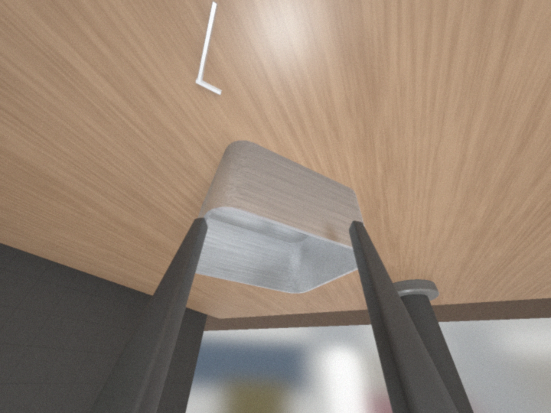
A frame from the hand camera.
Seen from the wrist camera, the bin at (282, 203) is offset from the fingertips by 0.3 cm to the right.
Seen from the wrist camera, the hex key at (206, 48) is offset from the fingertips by 4.3 cm to the left.
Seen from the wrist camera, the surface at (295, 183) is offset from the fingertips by 1.3 cm to the right.
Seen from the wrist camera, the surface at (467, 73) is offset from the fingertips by 11.2 cm to the right.
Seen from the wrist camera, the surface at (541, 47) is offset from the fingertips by 14.3 cm to the right.
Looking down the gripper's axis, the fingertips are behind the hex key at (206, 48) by 6.5 cm.
